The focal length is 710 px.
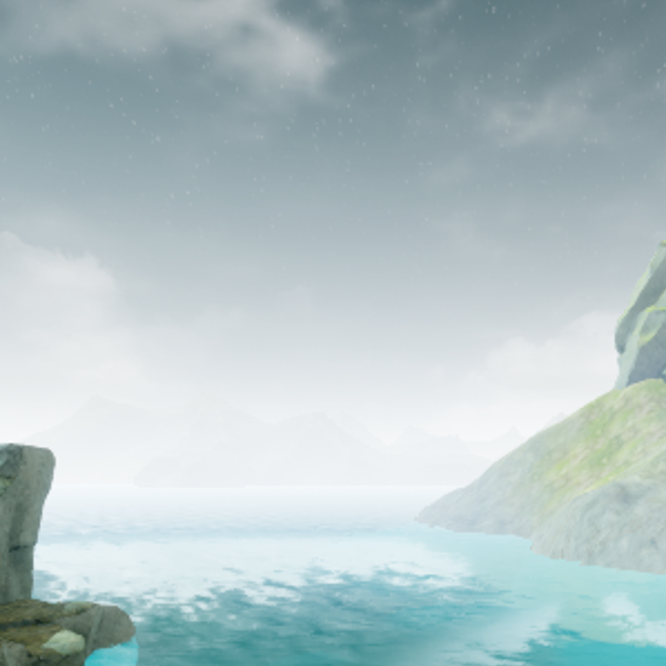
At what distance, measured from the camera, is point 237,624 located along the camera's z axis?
2107 inches

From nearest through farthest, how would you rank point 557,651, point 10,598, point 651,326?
point 10,598, point 557,651, point 651,326

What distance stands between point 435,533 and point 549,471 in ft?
34.9

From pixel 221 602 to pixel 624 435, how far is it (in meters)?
34.2

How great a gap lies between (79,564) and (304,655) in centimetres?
4400

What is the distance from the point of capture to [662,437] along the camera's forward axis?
158ft

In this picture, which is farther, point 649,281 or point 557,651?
point 649,281

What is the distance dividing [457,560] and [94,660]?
1480 inches

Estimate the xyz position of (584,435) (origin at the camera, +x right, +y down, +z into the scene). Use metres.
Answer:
(21.25, 8.82, 58.01)

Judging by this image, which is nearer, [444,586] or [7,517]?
[7,517]

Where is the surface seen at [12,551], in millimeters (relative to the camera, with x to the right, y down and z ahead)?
(-8999, 6286, 20332)

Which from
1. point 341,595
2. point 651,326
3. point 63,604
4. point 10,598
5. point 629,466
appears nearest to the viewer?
point 63,604

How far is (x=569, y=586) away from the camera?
34.1 m

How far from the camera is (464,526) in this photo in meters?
56.0

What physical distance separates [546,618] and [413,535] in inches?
1120

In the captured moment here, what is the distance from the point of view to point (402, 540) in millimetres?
60856

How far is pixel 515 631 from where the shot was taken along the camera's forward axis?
109 ft

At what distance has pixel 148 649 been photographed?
48.3m

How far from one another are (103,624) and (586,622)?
22140mm

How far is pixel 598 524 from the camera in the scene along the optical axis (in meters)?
36.0

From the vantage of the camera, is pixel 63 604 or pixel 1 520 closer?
pixel 63 604

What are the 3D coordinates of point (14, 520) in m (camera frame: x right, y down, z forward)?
(-8.89, 5.38, 20.29)

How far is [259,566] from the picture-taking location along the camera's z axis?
61.7 metres
